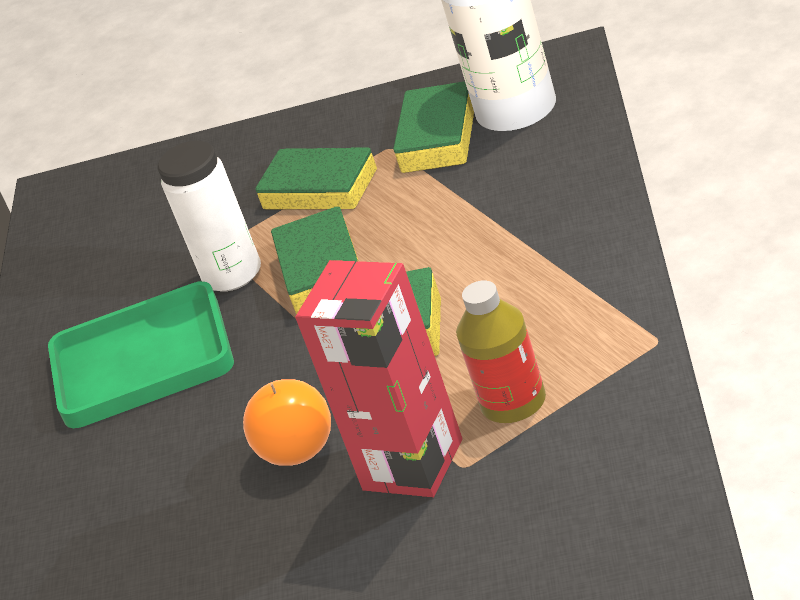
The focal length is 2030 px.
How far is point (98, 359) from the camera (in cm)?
200.1
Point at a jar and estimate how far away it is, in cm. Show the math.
Pixel: (208, 215)
Endpoints: (179, 144), (237, 288)
Apparent span = sqrt((237 - 179)^2 + (288 - 144)^2) = 155 px
Actual span ≈ 15.8 cm
Distance = focal length * actual span / apparent span = 2030 * 15.8 / 155 = 206.9 cm
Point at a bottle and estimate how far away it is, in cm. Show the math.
Pixel: (499, 356)
Endpoints: (465, 361), (529, 341)
Apparent span = sqrt((529 - 465)^2 + (361 - 341)^2) = 67 px
Actual span ≈ 5.8 cm
Distance = focal length * actual span / apparent span = 2030 * 5.8 / 67 = 175.7 cm
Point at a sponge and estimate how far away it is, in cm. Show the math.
Pixel: (316, 178)
Endpoints: (261, 179), (371, 177)
Apparent span = sqrt((371 - 261)^2 + (179 - 177)^2) = 110 px
Actual span ≈ 11.6 cm
Distance = focal length * actual span / apparent span = 2030 * 11.6 / 110 = 214.1 cm
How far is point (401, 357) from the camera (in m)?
1.657
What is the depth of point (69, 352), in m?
2.024
